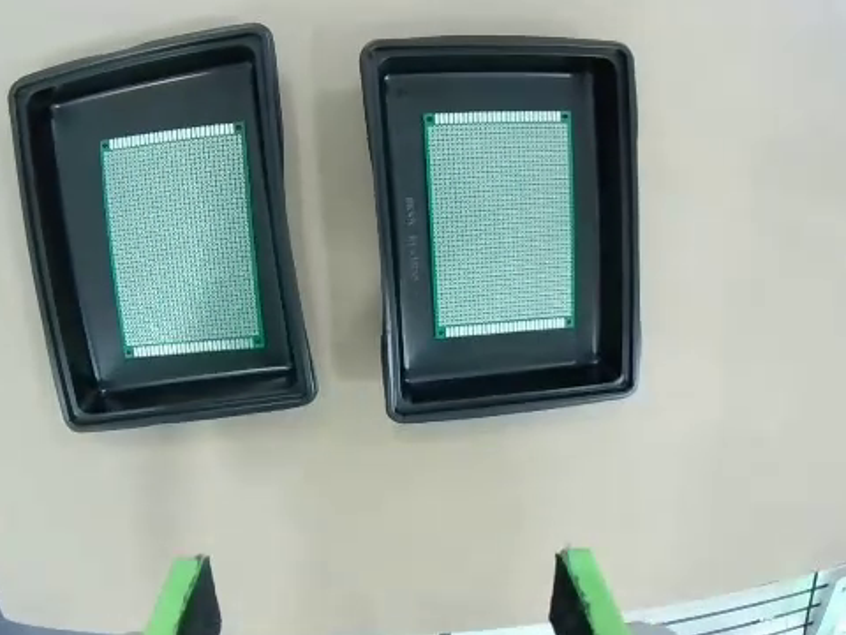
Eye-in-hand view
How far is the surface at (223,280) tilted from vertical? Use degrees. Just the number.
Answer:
89
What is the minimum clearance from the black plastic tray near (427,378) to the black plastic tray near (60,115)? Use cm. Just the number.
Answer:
3.5
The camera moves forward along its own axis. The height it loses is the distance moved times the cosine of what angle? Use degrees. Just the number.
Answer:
15
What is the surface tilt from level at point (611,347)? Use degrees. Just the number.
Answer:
79
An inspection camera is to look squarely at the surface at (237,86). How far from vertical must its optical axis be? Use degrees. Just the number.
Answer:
4
